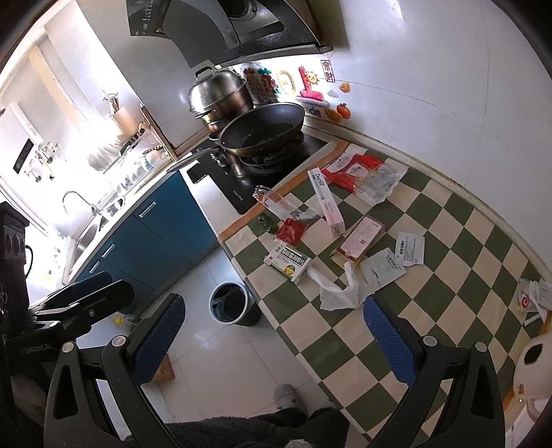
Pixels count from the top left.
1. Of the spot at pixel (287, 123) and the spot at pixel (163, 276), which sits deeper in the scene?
The spot at pixel (163, 276).
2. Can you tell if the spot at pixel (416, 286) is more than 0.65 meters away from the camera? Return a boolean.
False
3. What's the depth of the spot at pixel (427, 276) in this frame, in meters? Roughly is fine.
Roughly 0.36 meters.
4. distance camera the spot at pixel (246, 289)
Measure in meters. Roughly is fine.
Roughly 1.07 meters.
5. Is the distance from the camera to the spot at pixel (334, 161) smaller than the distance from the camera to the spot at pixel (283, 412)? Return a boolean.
True
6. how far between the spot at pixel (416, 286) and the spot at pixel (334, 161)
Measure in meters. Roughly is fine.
Roughly 0.43 meters.
